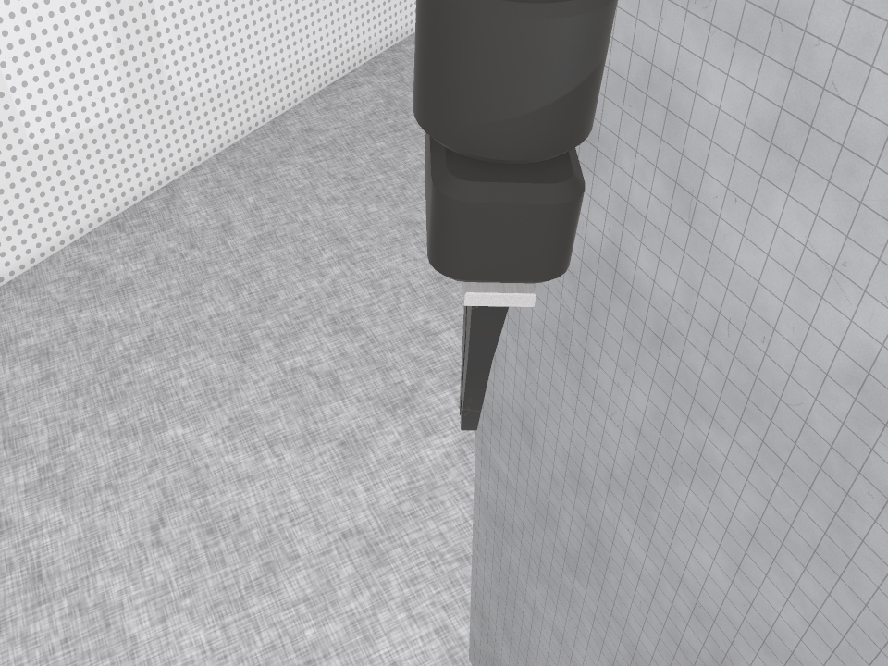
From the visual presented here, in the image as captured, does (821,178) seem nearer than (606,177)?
Yes

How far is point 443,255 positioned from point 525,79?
0.201 feet

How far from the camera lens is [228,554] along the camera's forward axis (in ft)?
5.048

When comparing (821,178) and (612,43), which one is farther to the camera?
(612,43)

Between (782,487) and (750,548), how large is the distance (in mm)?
71

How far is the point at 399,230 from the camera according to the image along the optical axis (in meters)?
2.238

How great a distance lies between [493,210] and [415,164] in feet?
7.439

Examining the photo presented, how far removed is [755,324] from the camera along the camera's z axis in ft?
1.556

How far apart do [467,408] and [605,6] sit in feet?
0.603

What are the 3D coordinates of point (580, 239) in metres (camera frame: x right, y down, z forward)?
(0.101, -0.069, 0.618)

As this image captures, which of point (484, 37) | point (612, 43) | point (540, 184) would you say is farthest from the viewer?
point (612, 43)

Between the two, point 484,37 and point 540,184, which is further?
point 540,184

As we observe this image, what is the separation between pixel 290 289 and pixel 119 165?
623mm

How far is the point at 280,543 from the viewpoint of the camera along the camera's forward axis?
1555 millimetres

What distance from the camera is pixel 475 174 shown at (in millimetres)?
253

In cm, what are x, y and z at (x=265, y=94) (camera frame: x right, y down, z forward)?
(-55.5, -73.8, 259.0)

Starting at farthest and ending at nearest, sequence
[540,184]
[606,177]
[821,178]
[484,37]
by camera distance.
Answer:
[606,177]
[821,178]
[540,184]
[484,37]

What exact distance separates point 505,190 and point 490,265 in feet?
0.090

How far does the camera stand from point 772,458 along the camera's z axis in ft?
1.639

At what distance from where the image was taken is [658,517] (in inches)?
25.60

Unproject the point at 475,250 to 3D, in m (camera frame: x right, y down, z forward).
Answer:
(0.010, -0.026, 0.263)

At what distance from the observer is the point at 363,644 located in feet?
4.638

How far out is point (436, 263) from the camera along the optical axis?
0.272m
